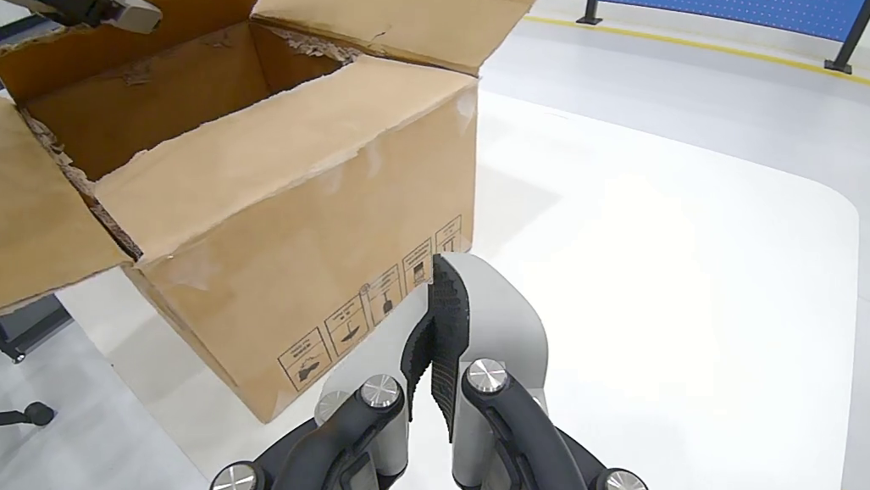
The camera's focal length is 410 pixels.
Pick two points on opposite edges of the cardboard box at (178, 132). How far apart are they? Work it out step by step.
Actual size ~ 34.6 cm
Edges: (6, 87), (472, 209)
Size in the image = sqrt((472 - 6)**2 + (209 - 87)**2) = 482 px
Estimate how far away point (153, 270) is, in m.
0.174
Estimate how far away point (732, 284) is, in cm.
34.3
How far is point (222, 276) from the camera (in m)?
0.200
